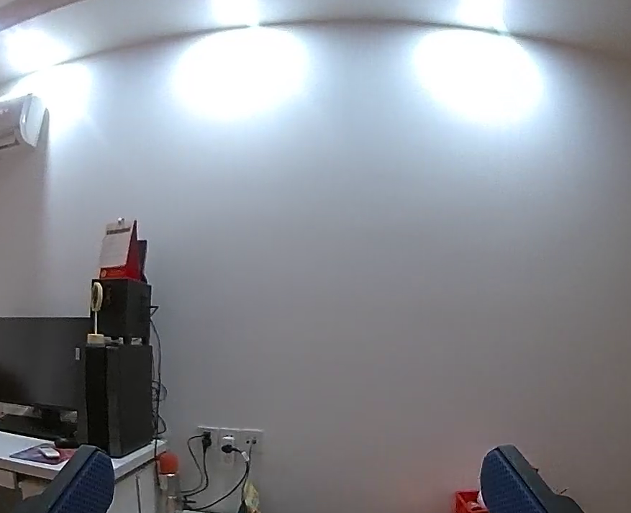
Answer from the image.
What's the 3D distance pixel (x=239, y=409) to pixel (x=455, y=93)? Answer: 5.2 feet
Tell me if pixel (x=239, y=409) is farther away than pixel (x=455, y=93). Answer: no
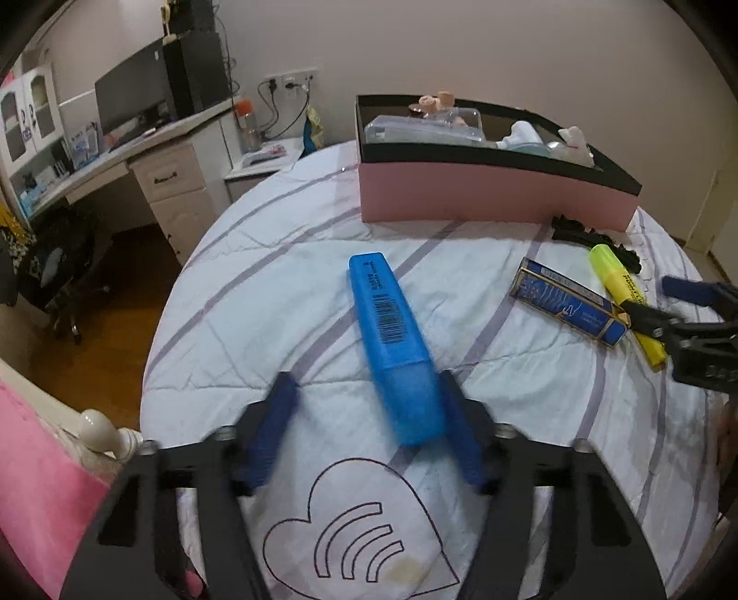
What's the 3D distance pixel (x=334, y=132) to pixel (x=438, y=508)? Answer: 4.7 feet
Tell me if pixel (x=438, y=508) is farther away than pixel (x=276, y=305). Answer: no
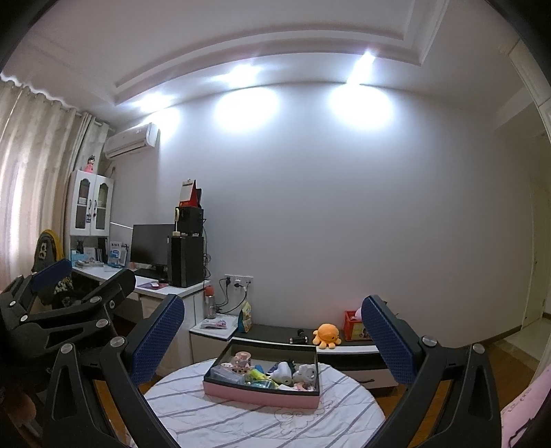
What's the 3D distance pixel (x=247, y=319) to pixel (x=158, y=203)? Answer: 4.5 feet
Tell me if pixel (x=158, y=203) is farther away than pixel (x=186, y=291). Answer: yes
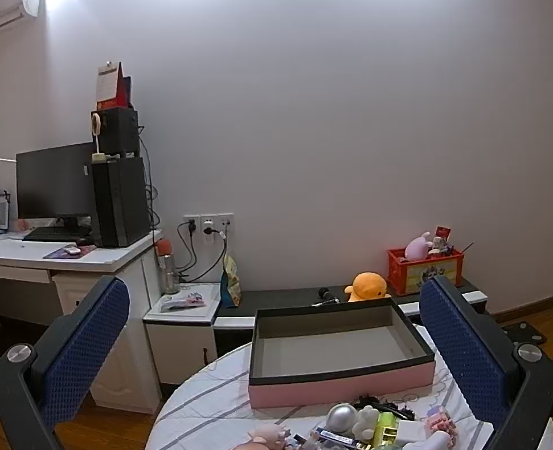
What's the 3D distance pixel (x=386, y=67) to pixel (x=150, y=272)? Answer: 4.8 feet
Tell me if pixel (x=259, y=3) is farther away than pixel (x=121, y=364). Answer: yes
